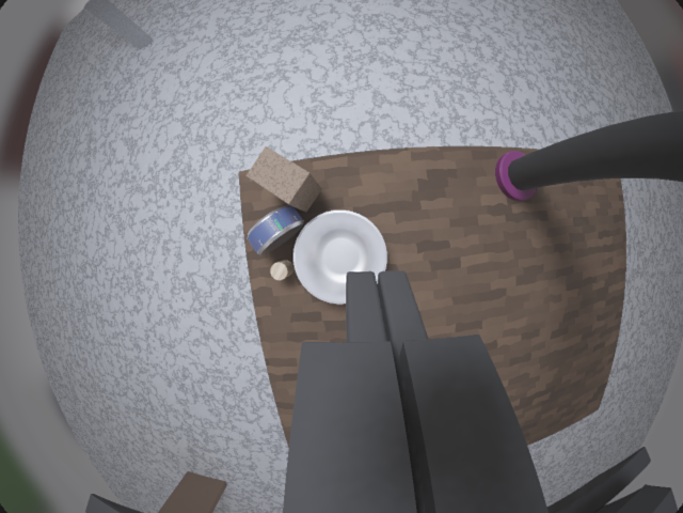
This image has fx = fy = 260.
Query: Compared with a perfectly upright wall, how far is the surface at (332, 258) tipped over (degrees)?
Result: 90
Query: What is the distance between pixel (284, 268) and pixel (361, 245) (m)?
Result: 0.13
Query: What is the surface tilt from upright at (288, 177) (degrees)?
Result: 90
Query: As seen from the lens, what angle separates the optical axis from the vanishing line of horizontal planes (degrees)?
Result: 84
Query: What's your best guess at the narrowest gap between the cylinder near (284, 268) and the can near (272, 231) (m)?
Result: 0.02
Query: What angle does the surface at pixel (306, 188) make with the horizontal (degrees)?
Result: 90
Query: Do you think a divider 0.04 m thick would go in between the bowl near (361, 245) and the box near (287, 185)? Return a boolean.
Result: false
